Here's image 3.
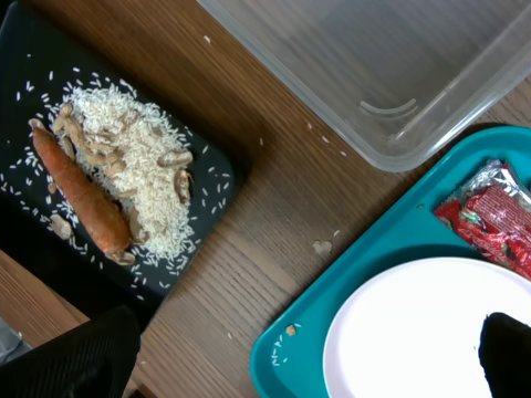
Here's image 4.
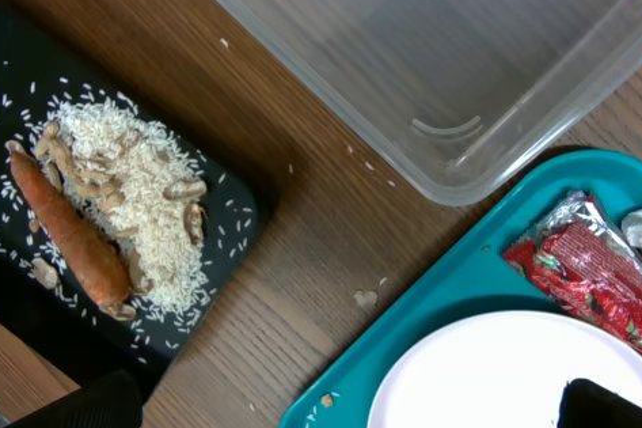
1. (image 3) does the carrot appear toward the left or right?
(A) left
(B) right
A
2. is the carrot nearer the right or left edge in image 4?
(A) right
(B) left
B
